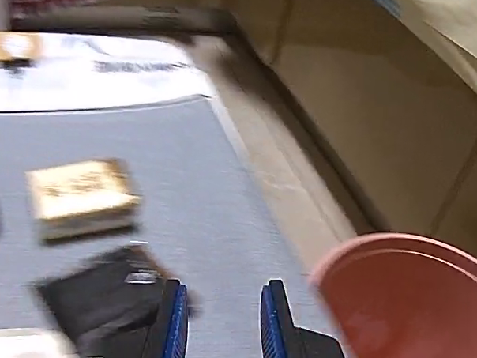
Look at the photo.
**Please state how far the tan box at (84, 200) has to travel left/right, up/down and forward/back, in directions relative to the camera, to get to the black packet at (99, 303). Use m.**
0.021 m right; 0.062 m down; 0.042 m back

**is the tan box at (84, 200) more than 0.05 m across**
yes

